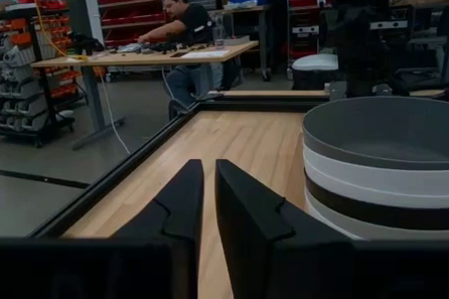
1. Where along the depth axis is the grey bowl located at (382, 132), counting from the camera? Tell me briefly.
Looks like 359 mm.
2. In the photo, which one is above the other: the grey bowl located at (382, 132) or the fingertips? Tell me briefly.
The grey bowl located at (382, 132) appears above the fingertips in the photo.
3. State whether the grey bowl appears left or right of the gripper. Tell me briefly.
Right, no doubt.
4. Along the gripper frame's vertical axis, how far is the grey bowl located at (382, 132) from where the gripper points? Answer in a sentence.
Go 79 mm down.
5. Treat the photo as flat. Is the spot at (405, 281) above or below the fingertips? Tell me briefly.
The spot at (405, 281) appears below the fingertips in the photo.
